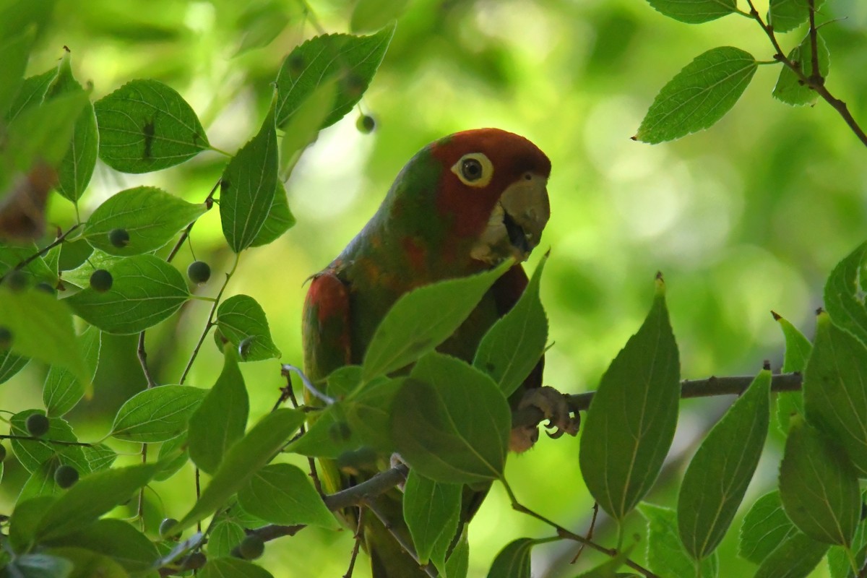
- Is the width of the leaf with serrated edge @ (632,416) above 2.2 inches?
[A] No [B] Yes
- [A]
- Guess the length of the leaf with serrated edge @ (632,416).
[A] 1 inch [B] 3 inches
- [B]
